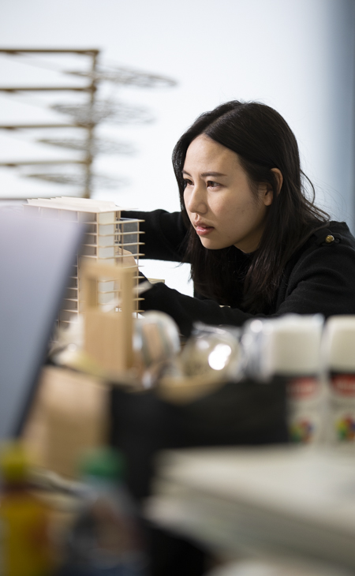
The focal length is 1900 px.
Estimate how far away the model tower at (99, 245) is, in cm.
260.8
